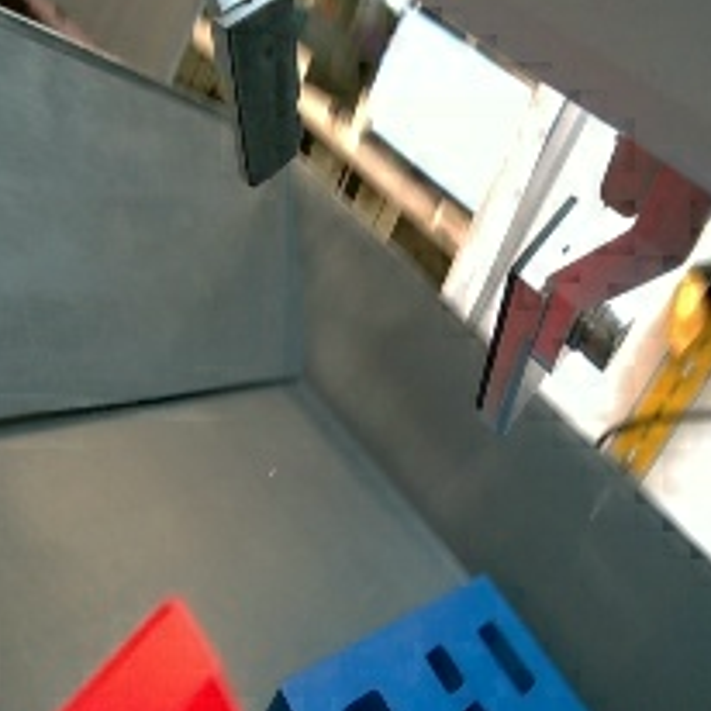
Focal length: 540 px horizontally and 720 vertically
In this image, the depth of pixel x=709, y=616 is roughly 17.7 inches.
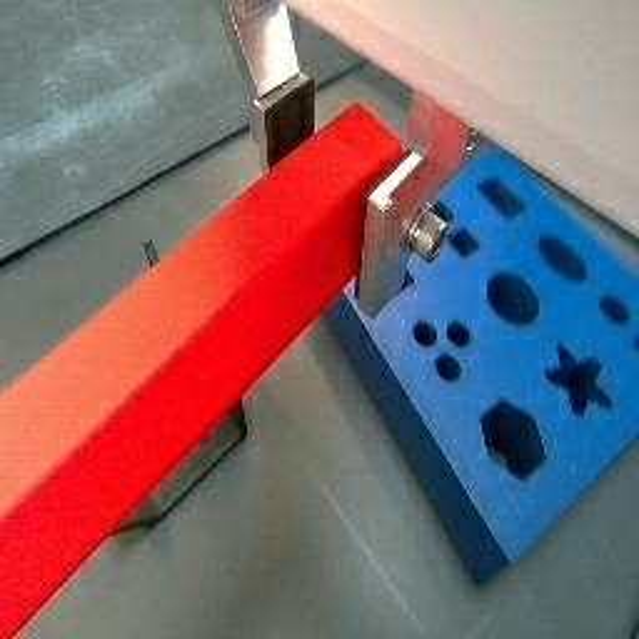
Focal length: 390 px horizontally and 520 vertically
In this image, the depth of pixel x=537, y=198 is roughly 14.9 inches.
